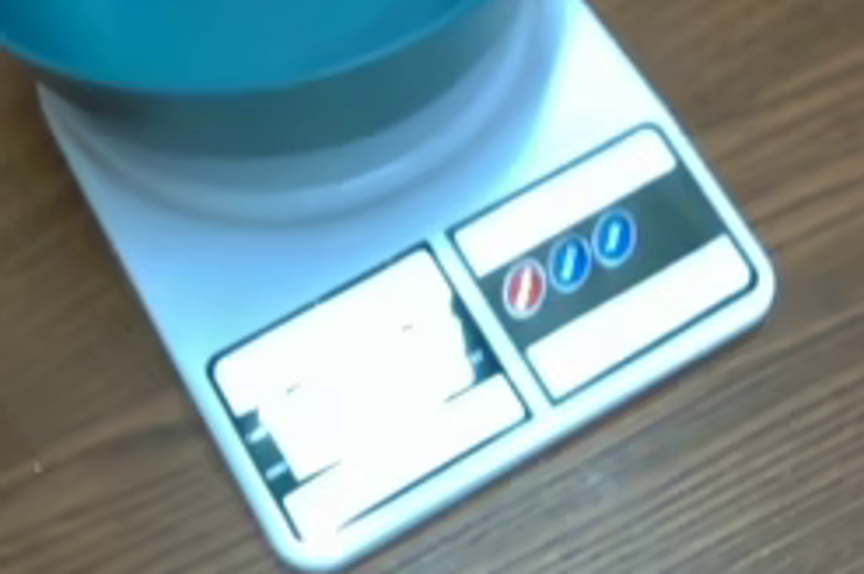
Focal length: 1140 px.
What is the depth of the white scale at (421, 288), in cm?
31.5
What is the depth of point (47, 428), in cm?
31.2
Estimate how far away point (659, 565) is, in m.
0.295
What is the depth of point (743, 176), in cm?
33.6
